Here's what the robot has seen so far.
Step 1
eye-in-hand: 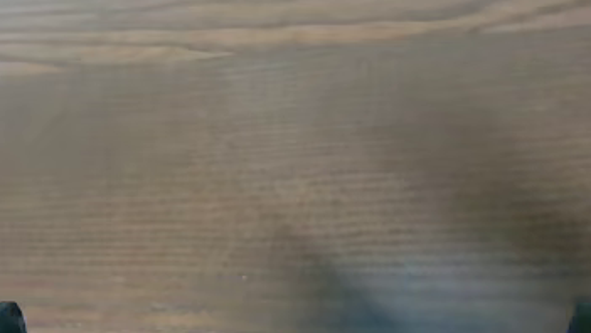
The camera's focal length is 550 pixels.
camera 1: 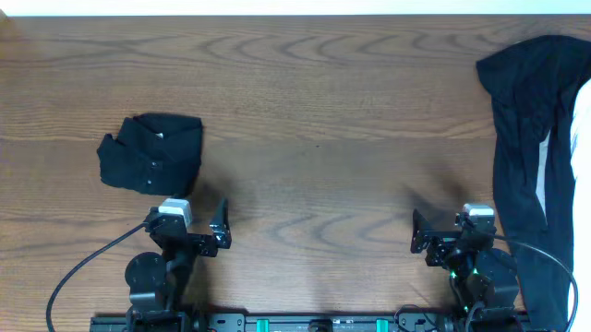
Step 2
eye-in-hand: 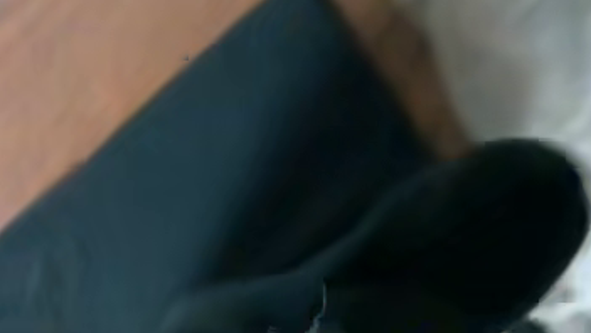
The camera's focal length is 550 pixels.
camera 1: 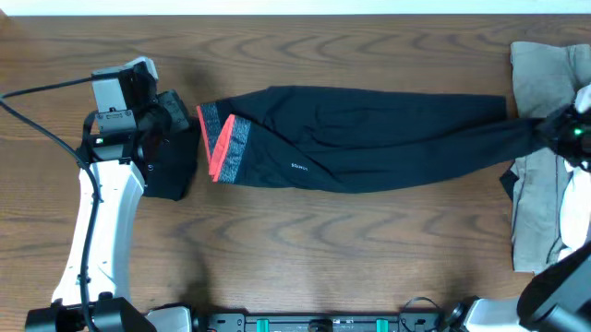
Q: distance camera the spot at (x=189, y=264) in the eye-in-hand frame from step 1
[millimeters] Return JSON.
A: {"result_mm": 238}
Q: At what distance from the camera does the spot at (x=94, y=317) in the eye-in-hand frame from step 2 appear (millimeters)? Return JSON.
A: {"result_mm": 326}
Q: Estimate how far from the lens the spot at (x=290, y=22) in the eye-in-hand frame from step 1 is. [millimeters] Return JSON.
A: {"result_mm": 322}
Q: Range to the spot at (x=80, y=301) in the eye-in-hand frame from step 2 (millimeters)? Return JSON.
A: {"result_mm": 332}
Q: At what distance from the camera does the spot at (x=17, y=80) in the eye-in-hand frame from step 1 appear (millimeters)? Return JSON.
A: {"result_mm": 331}
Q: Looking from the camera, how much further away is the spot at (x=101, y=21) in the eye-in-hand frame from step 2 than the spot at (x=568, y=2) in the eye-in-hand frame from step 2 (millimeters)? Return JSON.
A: {"result_mm": 144}
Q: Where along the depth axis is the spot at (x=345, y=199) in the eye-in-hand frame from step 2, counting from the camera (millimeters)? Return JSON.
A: {"result_mm": 257}
